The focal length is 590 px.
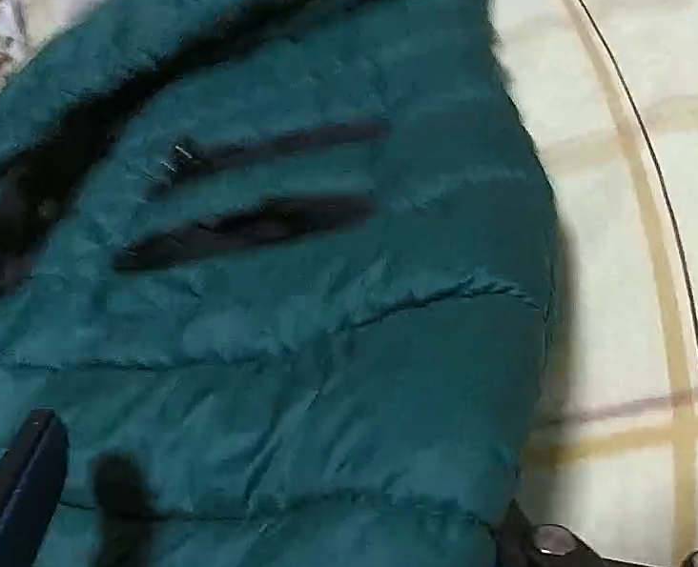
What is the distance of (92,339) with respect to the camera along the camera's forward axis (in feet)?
0.569

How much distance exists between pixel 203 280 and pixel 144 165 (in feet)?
0.371

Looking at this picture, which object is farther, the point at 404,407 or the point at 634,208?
the point at 634,208

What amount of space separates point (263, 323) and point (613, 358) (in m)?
0.090

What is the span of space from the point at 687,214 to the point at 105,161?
0.269 m

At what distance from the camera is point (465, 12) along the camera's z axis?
0.790 feet

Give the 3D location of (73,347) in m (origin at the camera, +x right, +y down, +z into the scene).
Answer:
(-0.088, 0.021, 0.174)

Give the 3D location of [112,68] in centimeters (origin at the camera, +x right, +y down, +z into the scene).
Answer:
(-13.6, -12.9, 31.2)

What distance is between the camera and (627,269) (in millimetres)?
147

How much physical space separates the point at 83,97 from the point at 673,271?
12.75 inches

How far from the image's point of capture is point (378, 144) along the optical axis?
7.63 inches

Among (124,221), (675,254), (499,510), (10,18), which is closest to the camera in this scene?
(499,510)

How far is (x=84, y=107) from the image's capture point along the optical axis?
1.056 ft

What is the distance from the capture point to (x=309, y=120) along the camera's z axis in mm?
226

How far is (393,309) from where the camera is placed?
131 millimetres

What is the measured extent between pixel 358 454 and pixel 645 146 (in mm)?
137

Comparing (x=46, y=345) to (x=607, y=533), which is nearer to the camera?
(x=607, y=533)

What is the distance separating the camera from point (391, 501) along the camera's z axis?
0.095 meters

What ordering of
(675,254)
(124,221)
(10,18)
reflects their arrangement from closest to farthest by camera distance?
(675,254), (124,221), (10,18)

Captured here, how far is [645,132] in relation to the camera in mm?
173

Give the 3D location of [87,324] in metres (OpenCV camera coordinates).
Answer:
(-0.085, 0.014, 0.179)

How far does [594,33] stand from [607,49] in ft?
0.049

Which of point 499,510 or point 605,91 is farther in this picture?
point 605,91
